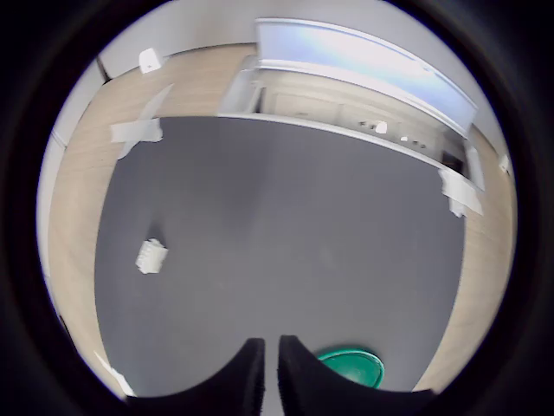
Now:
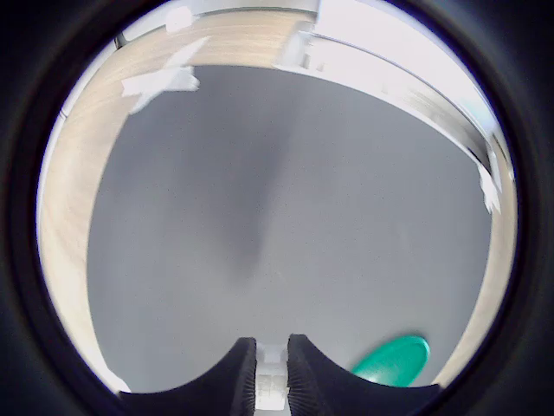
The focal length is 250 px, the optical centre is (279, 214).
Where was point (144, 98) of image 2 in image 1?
[127, 145]
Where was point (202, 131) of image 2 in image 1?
[165, 176]
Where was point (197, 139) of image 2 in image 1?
[162, 182]
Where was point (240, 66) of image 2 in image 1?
[192, 117]
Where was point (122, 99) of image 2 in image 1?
[111, 144]
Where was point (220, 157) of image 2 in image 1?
[176, 196]
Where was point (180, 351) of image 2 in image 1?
[156, 336]
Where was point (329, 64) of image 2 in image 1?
[268, 100]
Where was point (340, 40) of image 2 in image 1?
[284, 69]
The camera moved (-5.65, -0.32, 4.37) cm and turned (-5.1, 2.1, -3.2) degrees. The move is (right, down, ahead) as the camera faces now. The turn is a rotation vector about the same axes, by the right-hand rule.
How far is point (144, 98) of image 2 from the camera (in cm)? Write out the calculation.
Match in image 1: (127, 145)
Lens distortion: too large to triangulate
Depth ≈ 14.9 cm
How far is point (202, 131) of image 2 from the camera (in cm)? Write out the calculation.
Match in image 1: (165, 176)
Lens distortion: too large to triangulate
Depth ≈ 14.3 cm
